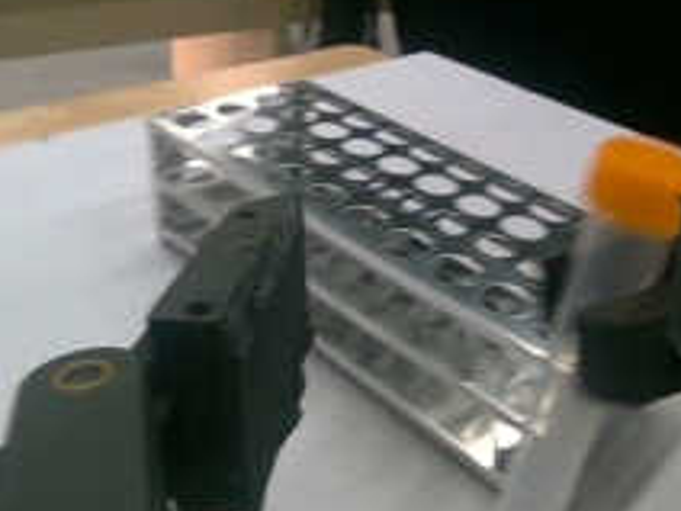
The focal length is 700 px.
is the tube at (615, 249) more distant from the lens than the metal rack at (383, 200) no
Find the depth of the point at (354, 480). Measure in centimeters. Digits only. 26.4
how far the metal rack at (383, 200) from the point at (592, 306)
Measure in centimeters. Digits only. 17.0
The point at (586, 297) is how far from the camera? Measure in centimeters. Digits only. 13.3
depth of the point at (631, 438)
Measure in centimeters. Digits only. 28.7
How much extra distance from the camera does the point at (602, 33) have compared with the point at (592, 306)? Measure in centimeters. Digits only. 104.4
